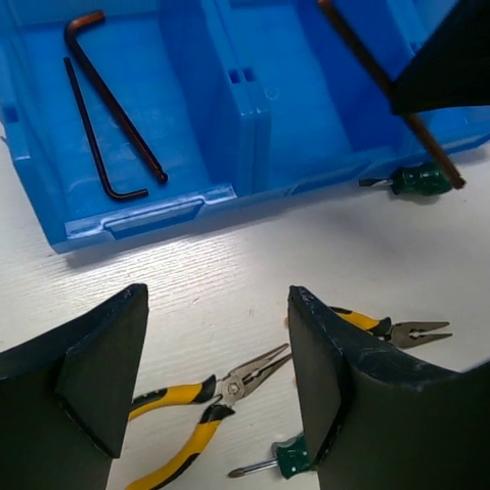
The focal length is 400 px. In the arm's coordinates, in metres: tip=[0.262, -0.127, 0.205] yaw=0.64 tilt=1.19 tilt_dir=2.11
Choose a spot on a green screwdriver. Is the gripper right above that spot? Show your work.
Green screwdriver: pixel (284, 458)
Spot straight below the gripper: (169, 334)
Gap right in the picture ~ 0.091 m
Gap up in the picture ~ -0.092 m
Picture right, in the arm's axes = (cos(yaw), sin(yaw)) = (cos(0.64), sin(0.64)) = (0.802, 0.597)
Picture up, in the arm's axes = (-sin(yaw), cos(yaw)) = (-0.597, 0.802)
Move = gap right * picture right + gap up * picture up = 0.091 * (0.802, 0.597) + (-0.092) * (-0.597, 0.802) = (0.128, -0.019) m
Target = tip + move = (0.262, -0.127) + (0.128, -0.019) = (0.390, -0.146) m
Distance to move = sqrt(0.128**2 + (-0.019)**2) = 0.129 m
Lined up (within 0.02 m)? 0.129 >= 0.02, so no
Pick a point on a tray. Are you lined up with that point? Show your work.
Tray: pixel (158, 215)
Spot straight below the gripper: (169, 334)
Gap right in the picture ~ -0.018 m
Gap up in the picture ~ 0.082 m
Picture right, in the arm's axes = (cos(yaw), sin(yaw)) = (cos(0.64), sin(0.64)) = (0.802, 0.597)
Picture up, in the arm's axes = (-sin(yaw), cos(yaw)) = (-0.597, 0.802)
Move = gap right * picture right + gap up * picture up = -0.018 * (0.802, 0.597) + 0.082 * (-0.597, 0.802) = (-0.063, 0.055) m
Target = tip + move = (0.262, -0.127) + (-0.063, 0.055) = (0.199, -0.072) m
Distance to move = sqrt((-0.063)**2 + 0.055**2) = 0.084 m
Lined up (within 0.02 m)? 0.084 >= 0.02, so no
